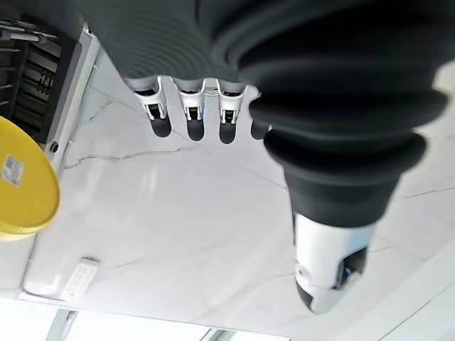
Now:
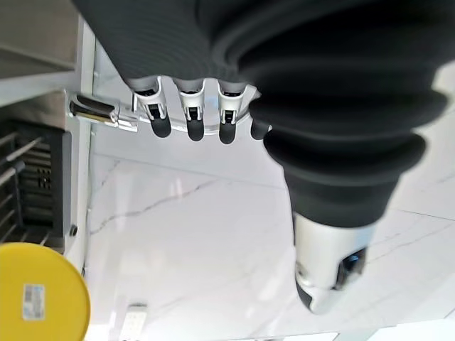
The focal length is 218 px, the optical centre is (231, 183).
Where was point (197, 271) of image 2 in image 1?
[159, 234]
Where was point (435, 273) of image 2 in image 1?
[374, 290]
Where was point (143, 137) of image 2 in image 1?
hidden
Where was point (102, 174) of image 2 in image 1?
[93, 109]
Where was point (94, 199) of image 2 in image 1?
[78, 132]
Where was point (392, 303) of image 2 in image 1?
[332, 313]
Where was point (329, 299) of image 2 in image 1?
on the gripper
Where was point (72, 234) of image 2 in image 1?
[52, 149]
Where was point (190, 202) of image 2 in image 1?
[168, 160]
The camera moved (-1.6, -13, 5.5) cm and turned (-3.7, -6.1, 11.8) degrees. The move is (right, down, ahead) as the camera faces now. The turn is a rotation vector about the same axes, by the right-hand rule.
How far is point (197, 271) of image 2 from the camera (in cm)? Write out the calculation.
Match in image 1: (159, 234)
Lens distortion: small
Corrected for the turn = (159, 234) rotated by (3.7, 6.1, -11.8) degrees = (195, 229)
Parallax in y = 229 - 271 = -42 px
Pixels from centre = 229 - 183 = 46 px
Depth = (focal length × move down - pixels from centre × move ahead) / parallax = (218 × (-13) - 46 × 5.5) / (-42) = (-2834 - 253) / (-42) = -3087 / (-42) = 73.5 cm
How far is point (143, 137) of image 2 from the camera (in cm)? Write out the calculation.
Match in image 1: hidden, so can't triangulate
Depth by eye ≈ 49.9 cm
